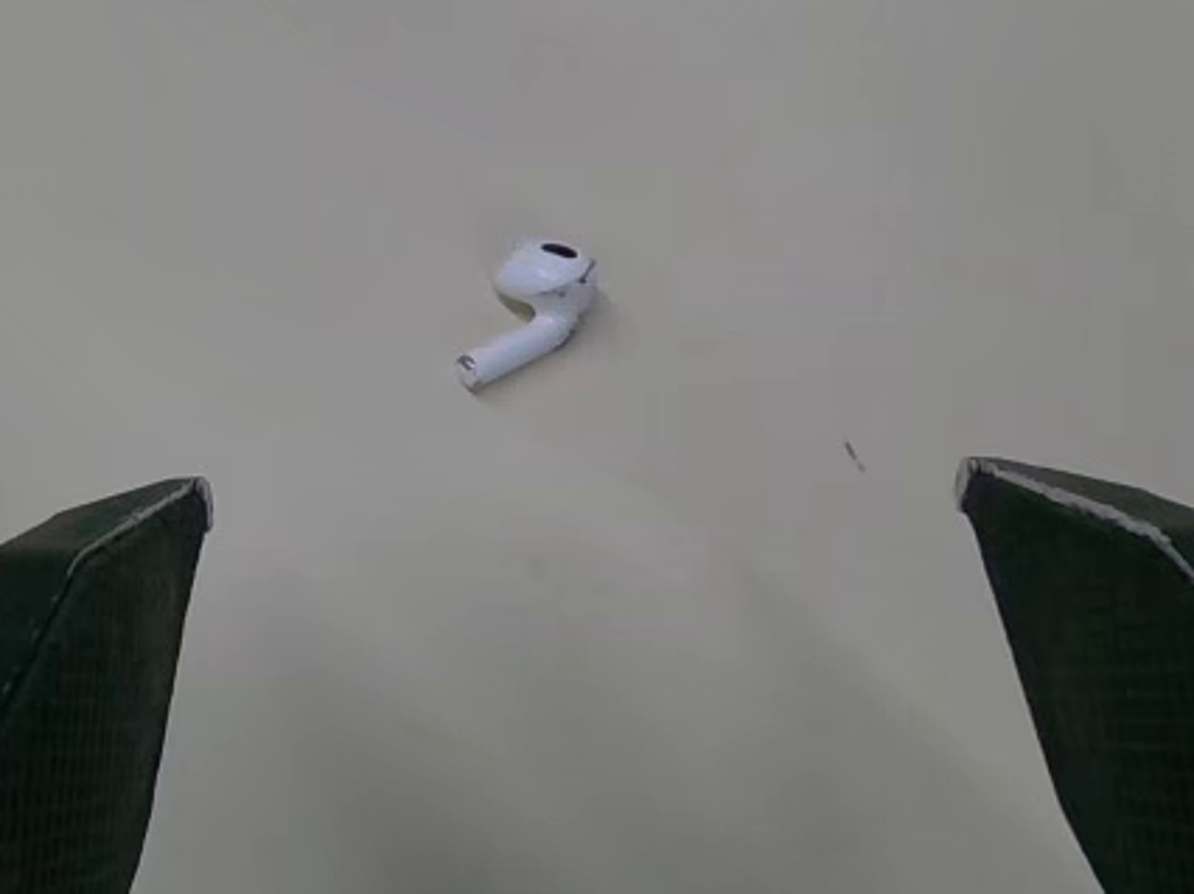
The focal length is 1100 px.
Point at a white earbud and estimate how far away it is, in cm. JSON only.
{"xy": [545, 278], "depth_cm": 18.9}
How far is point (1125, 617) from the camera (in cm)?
7.7
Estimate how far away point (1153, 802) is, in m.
0.074
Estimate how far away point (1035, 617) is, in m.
0.090
